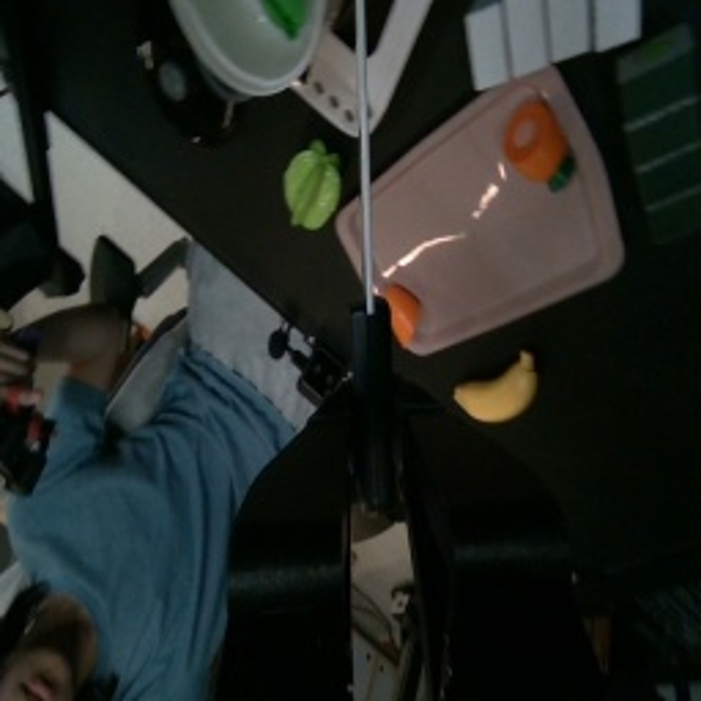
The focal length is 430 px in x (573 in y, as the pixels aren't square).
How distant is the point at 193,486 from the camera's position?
2.558 feet

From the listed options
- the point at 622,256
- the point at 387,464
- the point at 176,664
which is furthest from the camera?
the point at 176,664

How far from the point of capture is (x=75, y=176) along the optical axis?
5.816 ft

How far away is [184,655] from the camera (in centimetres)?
72.0

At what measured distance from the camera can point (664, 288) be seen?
0.341 meters

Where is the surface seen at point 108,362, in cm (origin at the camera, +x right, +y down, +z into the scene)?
(-46.4, 1.9, 81.3)

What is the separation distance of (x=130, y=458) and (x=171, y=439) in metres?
0.077

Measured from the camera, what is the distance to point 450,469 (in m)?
0.088

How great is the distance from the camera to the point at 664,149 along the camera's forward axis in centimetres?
26.3

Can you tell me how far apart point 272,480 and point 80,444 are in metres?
0.862

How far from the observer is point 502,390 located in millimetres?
432

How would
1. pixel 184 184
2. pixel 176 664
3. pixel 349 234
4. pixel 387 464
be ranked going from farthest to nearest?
pixel 176 664, pixel 184 184, pixel 349 234, pixel 387 464

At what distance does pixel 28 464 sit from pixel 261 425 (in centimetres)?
35.4

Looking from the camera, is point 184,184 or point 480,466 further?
point 184,184

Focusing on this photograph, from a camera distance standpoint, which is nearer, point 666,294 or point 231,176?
point 666,294

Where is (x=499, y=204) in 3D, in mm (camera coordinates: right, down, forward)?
(124, -91, 360)

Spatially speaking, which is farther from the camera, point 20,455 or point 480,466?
point 20,455

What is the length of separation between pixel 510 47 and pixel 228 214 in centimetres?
33.5

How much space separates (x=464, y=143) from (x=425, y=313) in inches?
5.60

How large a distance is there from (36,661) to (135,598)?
133 millimetres

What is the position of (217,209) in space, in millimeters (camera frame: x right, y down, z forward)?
(-157, -122, 501)

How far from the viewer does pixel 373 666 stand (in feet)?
8.857

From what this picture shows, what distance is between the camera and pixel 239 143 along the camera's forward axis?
43.9 cm
